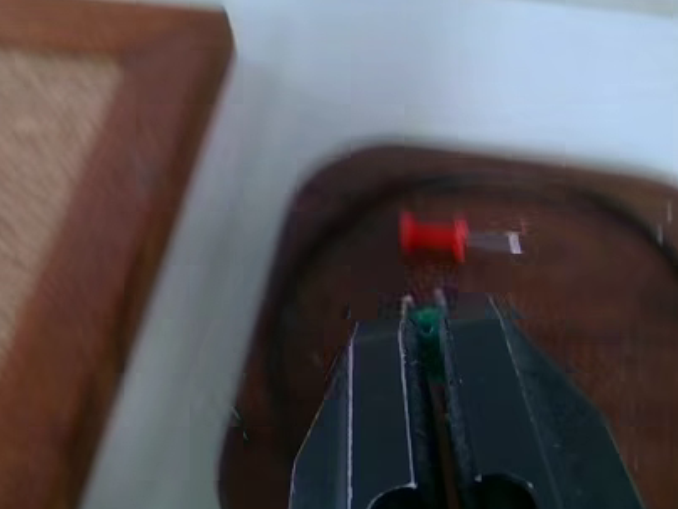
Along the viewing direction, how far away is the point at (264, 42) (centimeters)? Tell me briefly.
The point at (264, 42) is at a depth of 17.4 cm.
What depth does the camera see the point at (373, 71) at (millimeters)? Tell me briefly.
In this image, the depth of the point at (373, 71) is roughly 167 mm.
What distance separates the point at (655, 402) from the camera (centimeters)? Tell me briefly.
From the lens, the point at (655, 402) is about 11.7 cm away.
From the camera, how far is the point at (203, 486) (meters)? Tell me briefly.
From the lens, the point at (203, 486) is about 0.124 m away.
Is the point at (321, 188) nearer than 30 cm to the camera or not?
yes
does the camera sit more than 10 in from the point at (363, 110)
no
